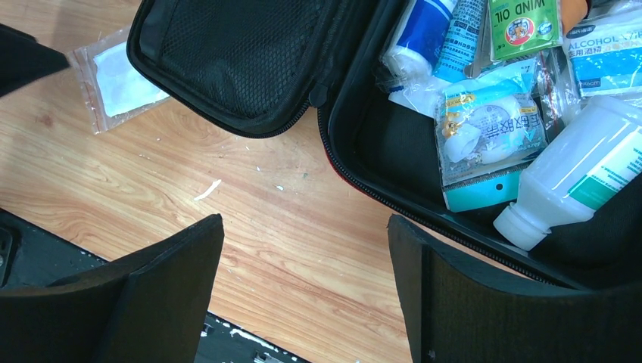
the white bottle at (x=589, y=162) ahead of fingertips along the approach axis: 0.044 m
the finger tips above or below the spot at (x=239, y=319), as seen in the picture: Above
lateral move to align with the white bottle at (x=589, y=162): Right 0.159 m
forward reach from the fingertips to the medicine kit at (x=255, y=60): 0.105 m
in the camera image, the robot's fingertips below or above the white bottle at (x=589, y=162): Below
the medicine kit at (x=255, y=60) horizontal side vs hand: Left
